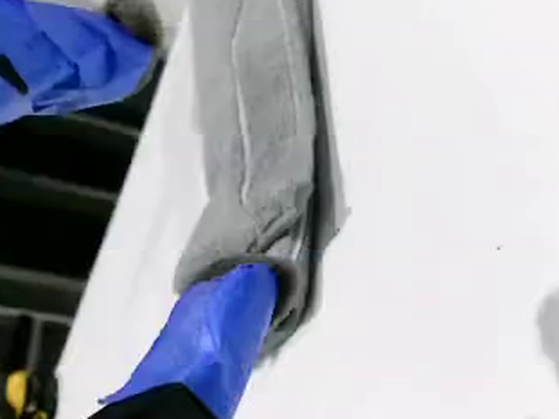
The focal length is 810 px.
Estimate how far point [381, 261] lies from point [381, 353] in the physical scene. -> approx. 1.1 inches
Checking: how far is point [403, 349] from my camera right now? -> approx. 8.2 inches
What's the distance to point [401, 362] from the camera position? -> approx. 8.1 inches
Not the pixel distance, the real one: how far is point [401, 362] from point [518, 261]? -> approx. 1.9 inches
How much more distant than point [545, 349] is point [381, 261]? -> approx. 2.9 inches
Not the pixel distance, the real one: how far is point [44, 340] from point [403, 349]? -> approx. 70.1 inches
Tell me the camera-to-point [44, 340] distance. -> approx. 73.9 inches
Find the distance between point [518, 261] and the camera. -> approx. 6.7 inches
